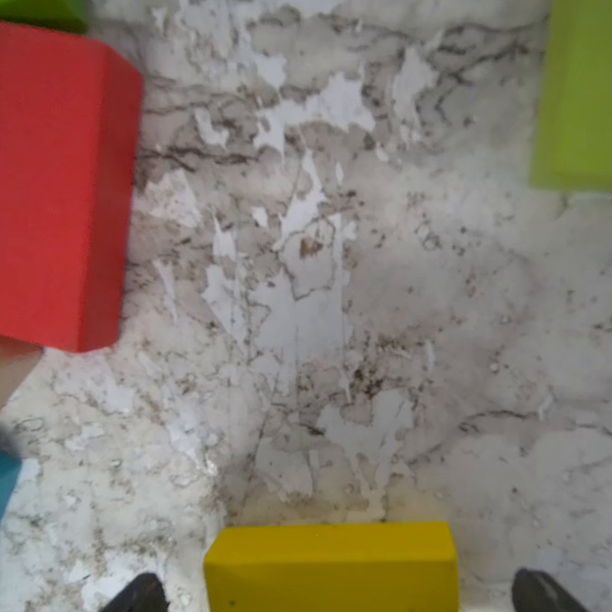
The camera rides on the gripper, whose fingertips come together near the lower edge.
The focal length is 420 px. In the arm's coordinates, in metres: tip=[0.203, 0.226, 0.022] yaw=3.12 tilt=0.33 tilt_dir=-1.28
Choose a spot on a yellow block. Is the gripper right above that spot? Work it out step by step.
Yellow block: pixel (335, 599)
Where the gripper would land: (333, 594)
Error right in the picture ≈ 0.000 m
Error up in the picture ≈ -0.001 m
Picture right, in the arm's axes = (cos(yaw), sin(yaw)) = (cos(3.12), sin(3.12)) = (-1.000, 0.022)
Picture up, in the arm's axes = (-sin(yaw), cos(yaw)) = (-0.022, -1.000)
Move = error right * picture right + error up * picture up = 0.000 * (-1.000, 0.022) + (-0.001) * (-0.022, -1.000) = (0.000, 0.001) m
Goal = tip + move = (0.203, 0.226) + (0.000, 0.001) = (0.203, 0.227) m
Distance to move = sqrt(0.000^2 + 0.001^2) = 0.001 m
Lined up (within 0.02 m)? 0.001 < 0.02, so yes
